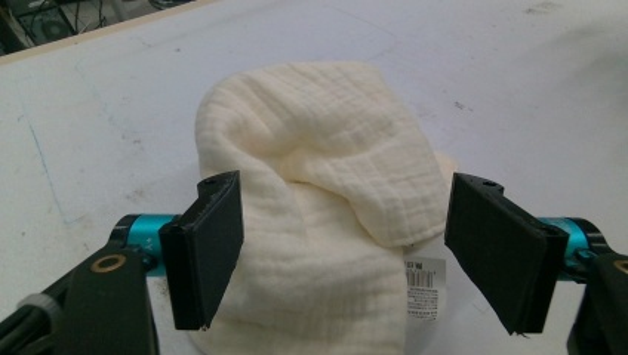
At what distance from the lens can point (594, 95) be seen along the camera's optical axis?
10.54 inches

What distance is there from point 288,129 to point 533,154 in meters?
0.181

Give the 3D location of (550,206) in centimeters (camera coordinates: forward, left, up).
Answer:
(19.6, -14.5, -1.8)

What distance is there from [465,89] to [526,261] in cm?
24.5

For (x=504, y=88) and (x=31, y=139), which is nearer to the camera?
(x=31, y=139)

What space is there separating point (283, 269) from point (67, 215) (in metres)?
0.169

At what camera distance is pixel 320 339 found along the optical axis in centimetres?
12.1

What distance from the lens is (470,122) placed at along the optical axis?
249 millimetres

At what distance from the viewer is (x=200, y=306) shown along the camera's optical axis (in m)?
0.069

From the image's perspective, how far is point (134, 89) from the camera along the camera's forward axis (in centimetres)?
29.2

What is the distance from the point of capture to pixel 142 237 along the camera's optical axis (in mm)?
75

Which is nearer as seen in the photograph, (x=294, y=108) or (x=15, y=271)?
(x=294, y=108)

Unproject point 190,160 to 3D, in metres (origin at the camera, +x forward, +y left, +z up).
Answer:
(0.229, 0.089, 0.012)

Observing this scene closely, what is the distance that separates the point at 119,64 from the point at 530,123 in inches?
14.96

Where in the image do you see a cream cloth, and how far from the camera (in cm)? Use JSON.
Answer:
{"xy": [326, 215], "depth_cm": 14.5}

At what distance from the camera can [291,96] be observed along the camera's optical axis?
15.6cm

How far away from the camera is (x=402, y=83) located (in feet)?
0.941

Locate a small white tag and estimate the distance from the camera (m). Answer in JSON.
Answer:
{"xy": [425, 286], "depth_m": 0.154}

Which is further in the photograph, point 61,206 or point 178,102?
point 178,102
